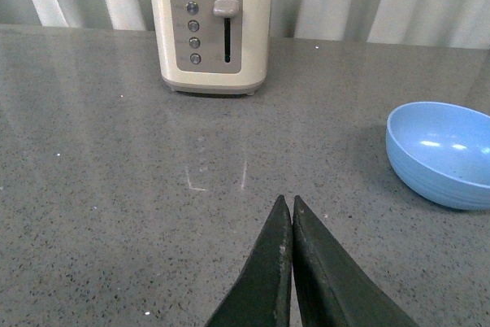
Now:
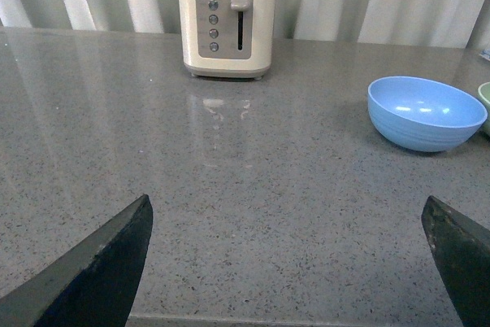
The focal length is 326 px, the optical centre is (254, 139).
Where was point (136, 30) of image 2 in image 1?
[114, 27]
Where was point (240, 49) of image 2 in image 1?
[227, 61]
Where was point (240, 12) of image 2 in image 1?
[227, 18]
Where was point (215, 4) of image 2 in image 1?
[195, 7]
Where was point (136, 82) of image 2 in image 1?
[105, 98]
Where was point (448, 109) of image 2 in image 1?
[489, 148]
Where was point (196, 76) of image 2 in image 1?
[176, 91]
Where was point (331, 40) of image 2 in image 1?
[338, 39]
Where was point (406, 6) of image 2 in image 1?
[424, 0]
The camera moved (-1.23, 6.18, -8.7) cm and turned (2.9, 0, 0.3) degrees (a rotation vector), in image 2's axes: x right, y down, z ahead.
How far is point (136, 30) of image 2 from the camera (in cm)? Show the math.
In image 1: (114, 27)
Lens distortion: small
Corrected for the turn = (114, 27) rotated by (-2.9, 0, -0.3) degrees = (116, 46)
Shift in x = 116 - 136 = -20 px
Pixels from centre = 116 - 254 = -138 px
Depth = (focal length × move right - pixels from centre × move ahead) / shift = (326 × (-1.23) - (-138) × (-8.7)) / (-20) = (-400.98 - 1200.6) / (-20) = -1601.58 / (-20) = 80.1 cm
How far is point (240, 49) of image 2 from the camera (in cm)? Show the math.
In image 1: (227, 61)
Lens distortion: small
Corrected for the turn = (227, 61) rotated by (-2.9, 0, -0.3) degrees = (227, 78)
Shift in y = 78 - 49 = 29 px
Pixels from centre = 78 - 139 = -61 px
Depth = (focal length × move down - pixels from centre × move ahead) / shift = (326 × 6.18 - (-61) × (-8.7)) / 29 = (2014.68 - 530.7) / 29 = 1483.98 / 29 = 51.2 cm
